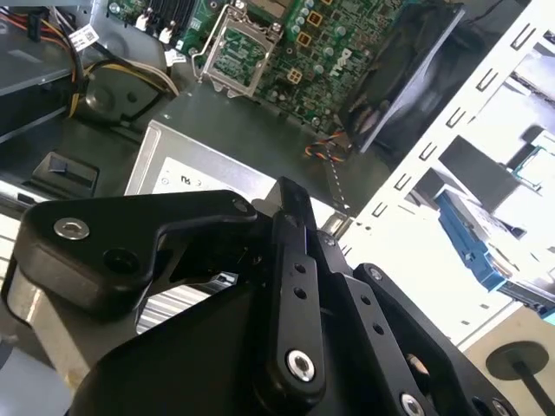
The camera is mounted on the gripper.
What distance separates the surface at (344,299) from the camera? 9.0 centimetres.
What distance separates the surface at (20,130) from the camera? 25.2 centimetres.
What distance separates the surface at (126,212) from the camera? 8.3 centimetres.
